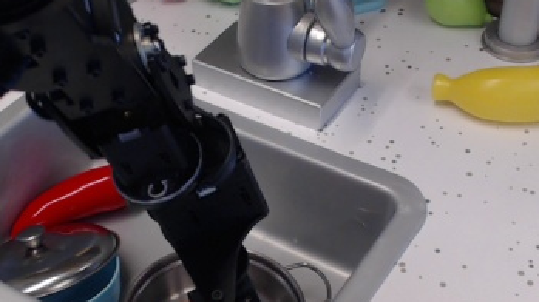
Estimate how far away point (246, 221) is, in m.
0.421
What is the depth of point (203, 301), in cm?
42.1
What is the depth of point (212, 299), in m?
0.403
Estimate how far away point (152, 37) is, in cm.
33.9
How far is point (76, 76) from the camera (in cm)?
31.1
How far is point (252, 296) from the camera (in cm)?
42.2
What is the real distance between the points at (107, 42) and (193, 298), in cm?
15.7
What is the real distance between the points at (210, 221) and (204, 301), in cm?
3.7
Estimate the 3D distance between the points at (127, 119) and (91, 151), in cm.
2.3
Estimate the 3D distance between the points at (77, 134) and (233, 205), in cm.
8.1
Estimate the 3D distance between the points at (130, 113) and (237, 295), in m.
0.101
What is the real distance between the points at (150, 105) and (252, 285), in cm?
10.2
